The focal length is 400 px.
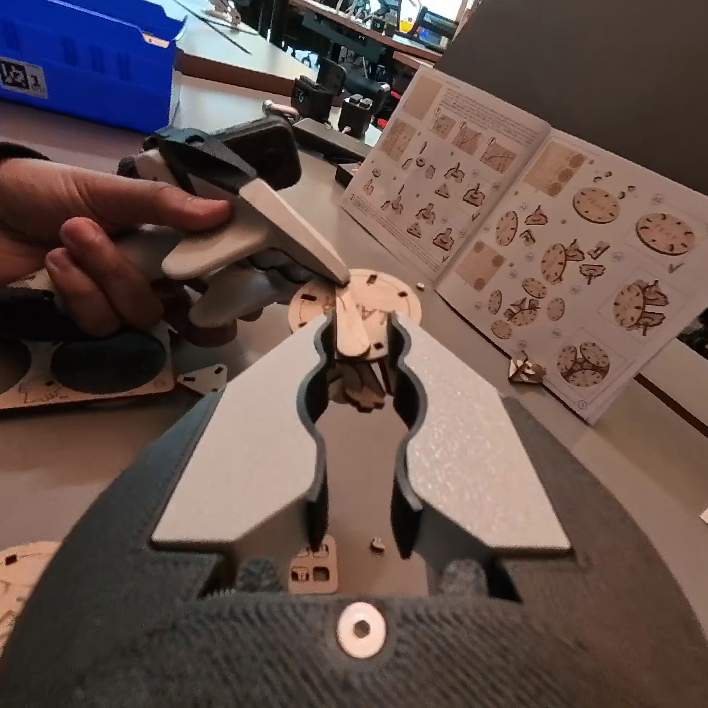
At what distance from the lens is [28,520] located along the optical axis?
165 mm

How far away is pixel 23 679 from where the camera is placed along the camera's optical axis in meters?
0.05

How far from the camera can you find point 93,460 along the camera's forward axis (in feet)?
0.62

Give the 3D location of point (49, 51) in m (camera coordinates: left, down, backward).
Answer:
(0.297, -0.298, -0.403)

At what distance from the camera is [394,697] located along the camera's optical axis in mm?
45

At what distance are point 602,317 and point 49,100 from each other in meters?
0.58

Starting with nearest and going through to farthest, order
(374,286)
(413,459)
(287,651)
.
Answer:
(287,651), (413,459), (374,286)

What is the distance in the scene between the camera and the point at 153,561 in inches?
2.45

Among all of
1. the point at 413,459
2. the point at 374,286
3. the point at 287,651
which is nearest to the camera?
the point at 287,651

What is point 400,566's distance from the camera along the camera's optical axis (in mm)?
193

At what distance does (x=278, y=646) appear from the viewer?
0.161 feet

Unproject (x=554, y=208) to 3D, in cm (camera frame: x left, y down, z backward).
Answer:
(-16.8, -12.2, -33.2)

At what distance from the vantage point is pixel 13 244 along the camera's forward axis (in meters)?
0.20

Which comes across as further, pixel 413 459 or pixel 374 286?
pixel 374 286

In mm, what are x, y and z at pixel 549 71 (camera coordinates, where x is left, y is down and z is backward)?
(-183, -263, -369)

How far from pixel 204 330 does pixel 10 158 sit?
11.9 cm

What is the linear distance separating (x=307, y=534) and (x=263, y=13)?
15.953 feet

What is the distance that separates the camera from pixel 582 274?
31.6 centimetres

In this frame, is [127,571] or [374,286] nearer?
[127,571]

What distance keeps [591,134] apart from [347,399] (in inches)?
13.73

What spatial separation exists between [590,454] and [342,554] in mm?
206

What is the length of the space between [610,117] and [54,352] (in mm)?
440
